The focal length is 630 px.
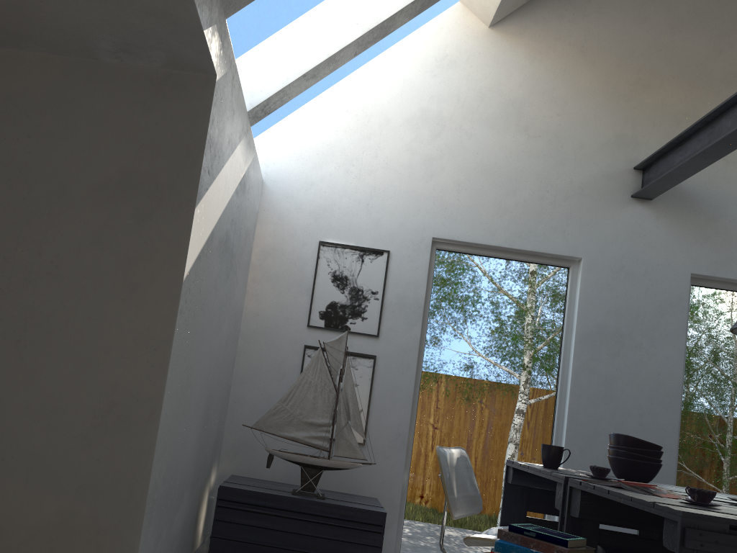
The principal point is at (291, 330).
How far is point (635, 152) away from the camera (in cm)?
419

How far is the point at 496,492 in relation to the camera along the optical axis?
160 inches

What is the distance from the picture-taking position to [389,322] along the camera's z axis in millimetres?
4122

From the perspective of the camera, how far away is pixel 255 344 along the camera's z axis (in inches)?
163

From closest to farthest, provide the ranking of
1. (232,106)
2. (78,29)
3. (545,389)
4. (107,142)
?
1. (78,29)
2. (107,142)
3. (232,106)
4. (545,389)

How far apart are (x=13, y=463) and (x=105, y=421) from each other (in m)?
0.37

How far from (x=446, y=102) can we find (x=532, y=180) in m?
0.78

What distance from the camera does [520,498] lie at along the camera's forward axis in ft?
10.6

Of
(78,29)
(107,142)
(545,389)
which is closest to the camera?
(78,29)

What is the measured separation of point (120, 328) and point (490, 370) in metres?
2.67

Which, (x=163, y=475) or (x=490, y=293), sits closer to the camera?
(x=163, y=475)

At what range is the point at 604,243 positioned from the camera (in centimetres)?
412

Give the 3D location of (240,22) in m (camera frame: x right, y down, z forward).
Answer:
(-0.87, -5.63, 11.54)

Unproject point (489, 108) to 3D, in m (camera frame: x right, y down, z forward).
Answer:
(1.36, -1.50, 4.26)

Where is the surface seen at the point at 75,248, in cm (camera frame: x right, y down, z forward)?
(-82, -31, 240)

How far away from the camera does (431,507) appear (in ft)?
13.3

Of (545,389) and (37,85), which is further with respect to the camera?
(545,389)

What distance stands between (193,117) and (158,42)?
0.29 meters

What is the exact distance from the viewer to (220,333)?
11.1 ft

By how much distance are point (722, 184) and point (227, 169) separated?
11.1 ft

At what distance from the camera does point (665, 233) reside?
412 centimetres

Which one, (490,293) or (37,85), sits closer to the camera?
(37,85)

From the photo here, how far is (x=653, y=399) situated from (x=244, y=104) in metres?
3.09
